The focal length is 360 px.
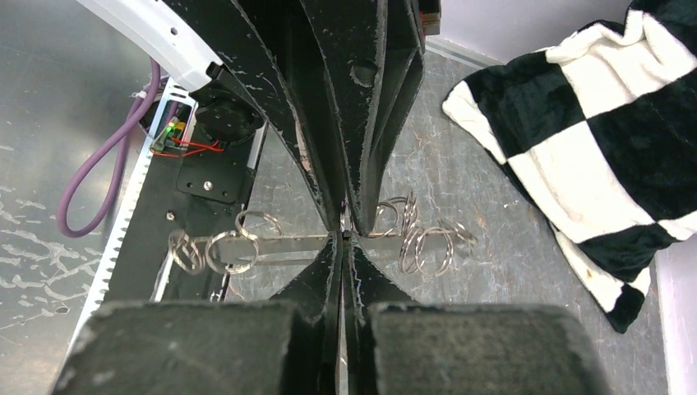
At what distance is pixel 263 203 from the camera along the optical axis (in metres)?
0.44

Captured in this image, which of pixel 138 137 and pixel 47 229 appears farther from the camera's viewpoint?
pixel 138 137

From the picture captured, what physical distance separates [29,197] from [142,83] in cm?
17.1

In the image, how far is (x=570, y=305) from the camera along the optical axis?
1.782 ft

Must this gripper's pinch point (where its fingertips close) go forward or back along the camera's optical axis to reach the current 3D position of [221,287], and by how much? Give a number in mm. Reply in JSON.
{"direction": "forward", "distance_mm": 251}

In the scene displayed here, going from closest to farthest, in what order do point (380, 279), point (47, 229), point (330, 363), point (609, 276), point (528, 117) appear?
point (330, 363)
point (380, 279)
point (47, 229)
point (528, 117)
point (609, 276)

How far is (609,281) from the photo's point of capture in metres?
0.56

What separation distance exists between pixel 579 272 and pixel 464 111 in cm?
31.1

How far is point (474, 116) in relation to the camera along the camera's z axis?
551mm

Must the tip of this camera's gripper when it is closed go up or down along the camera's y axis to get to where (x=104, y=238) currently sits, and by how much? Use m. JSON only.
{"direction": "down", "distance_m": 0.025}

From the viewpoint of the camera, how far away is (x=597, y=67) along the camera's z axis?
46.0 cm

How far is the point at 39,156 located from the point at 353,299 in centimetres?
44.5

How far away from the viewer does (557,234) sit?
0.56 metres

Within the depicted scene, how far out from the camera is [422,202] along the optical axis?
0.51 metres

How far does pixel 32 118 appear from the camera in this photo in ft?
1.25

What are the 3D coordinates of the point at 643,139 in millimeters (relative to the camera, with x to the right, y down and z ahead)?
(359, -71, 425)

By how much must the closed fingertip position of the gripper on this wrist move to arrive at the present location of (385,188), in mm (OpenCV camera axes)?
(56, -32, 346)

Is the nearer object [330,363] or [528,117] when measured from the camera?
[330,363]

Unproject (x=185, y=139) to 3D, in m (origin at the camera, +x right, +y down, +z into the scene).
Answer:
(-0.193, -0.071, 0.422)

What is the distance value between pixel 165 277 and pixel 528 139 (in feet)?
1.70

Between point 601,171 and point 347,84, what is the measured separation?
0.49 meters

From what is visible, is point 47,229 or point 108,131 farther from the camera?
point 108,131

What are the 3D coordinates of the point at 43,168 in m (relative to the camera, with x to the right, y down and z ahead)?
(-0.321, -0.032, 0.373)

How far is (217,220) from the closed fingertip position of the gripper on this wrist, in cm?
30.5

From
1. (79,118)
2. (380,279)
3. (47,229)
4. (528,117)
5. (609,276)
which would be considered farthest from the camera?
(609,276)

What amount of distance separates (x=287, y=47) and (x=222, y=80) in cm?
21.6

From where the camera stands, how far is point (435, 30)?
152mm
